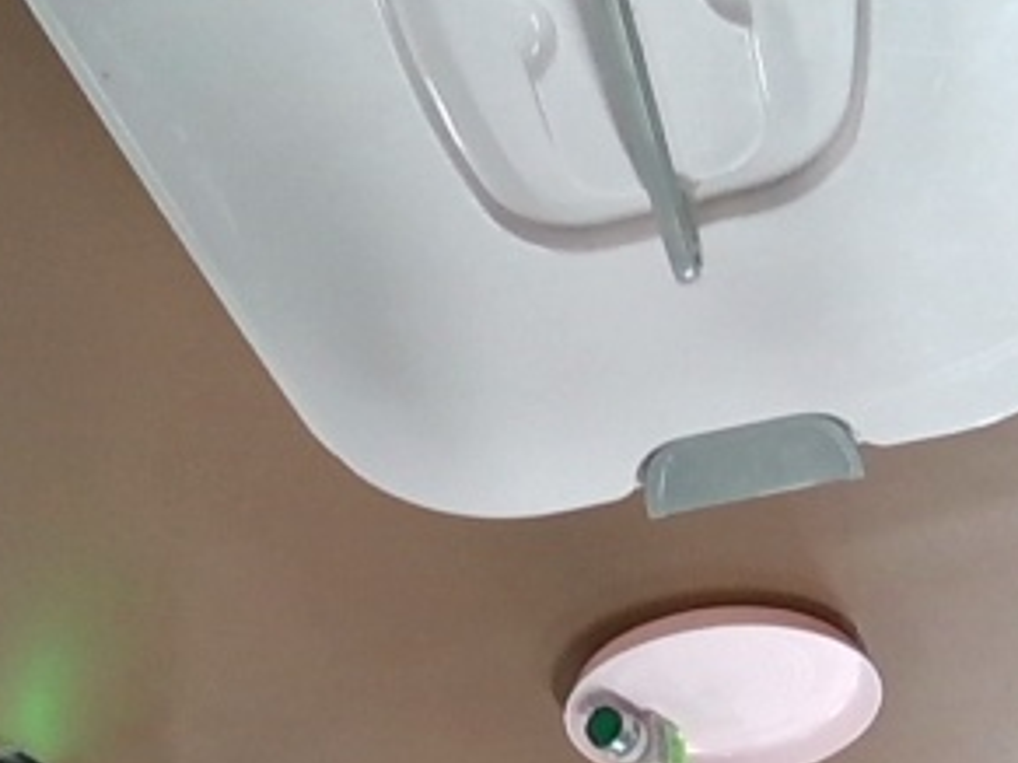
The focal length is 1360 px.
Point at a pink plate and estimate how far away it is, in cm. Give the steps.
Location: (722, 691)
Endpoints: (563, 706), (881, 685)
Apparent size = sqrt((881 - 563)**2 + (706 - 685)**2) = 319 px
Real size ~ 18.2 cm
Distance from the camera = focal length * real size / apparent size = 1360 * 18.2 / 319 = 77.6 cm
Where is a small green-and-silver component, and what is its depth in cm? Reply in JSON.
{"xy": [627, 722], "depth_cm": 79.3}
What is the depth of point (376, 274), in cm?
33.7
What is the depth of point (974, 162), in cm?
31.6
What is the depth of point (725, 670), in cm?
76.2
